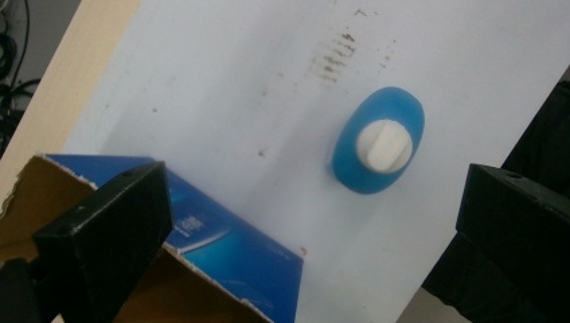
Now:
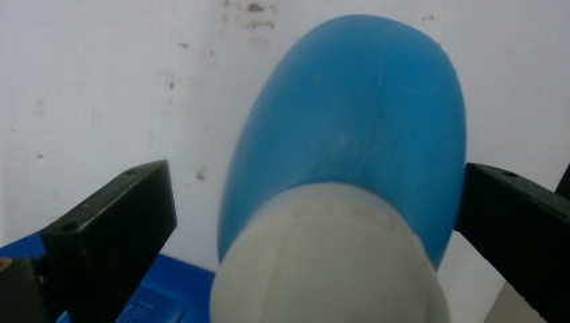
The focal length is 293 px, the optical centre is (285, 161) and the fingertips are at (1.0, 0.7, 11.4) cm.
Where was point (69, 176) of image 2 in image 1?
[169, 129]
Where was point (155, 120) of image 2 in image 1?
[245, 110]
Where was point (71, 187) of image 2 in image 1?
[166, 136]
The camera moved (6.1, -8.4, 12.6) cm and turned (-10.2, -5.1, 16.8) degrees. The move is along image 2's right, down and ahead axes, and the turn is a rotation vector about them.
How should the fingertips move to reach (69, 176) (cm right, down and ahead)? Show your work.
Same point in image 1: (169, 129)
Lens distortion: small
Without the rotation = (169, 129) rotated by (10.2, 5.1, -16.8) degrees = (184, 109)
Disparity in x = 184 - 69 = 115 px
Pixels from centre = 184 - 285 = -101 px
Depth = (focal length * move right - pixels from centre * move ahead) / disparity = (293 * 6.1 - (-101) * 12.6) / 115 = (1787.3 - (-1272.6)) / 115 = 3059.9 / 115 = 26.6 cm
Right of the camera ≈ -19.9 cm
Down from the camera ≈ 1.4 cm
From the fingertips = (right, down, depth) - fingertips = (-19.9, 1.4, 26.6) - (1.0, 0.7, 11.4) = (-20.9, 0.7, 15.2) cm
Between the fingers? no
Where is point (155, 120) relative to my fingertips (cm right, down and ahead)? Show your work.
Same point in image 1: (245, 110)
Lens distortion: small
Without the rotation = (245, 110) rotated by (10.2, 5.1, -16.8) degrees = (249, 66)
Disparity in x = 249 - 155 = 94 px
Pixels from centre = 249 - 285 = -36 px
Depth = (focal length * move right - pixels from centre * move ahead) / disparity = (293 * 6.1 - (-36) * 12.6) / 94 = (1787.3 - (-453.6)) / 94 = 2240.9 / 94 = 23.8 cm
Right of the camera = (x - centre x) * depth / focal length = (155 - 285) * 23.8 / 293 = -10.6 cm
Down from the camera = (y - centre y) * depth / focal length = (120 - 161) * 23.8 / 293 = -3.3 cm
From the fingertips = (right, down, depth) - fingertips = (-10.6, -3.3, 23.8) - (1.0, 0.7, 11.4) = (-11.6, -4.0, 12.4) cm
Between the fingers? no
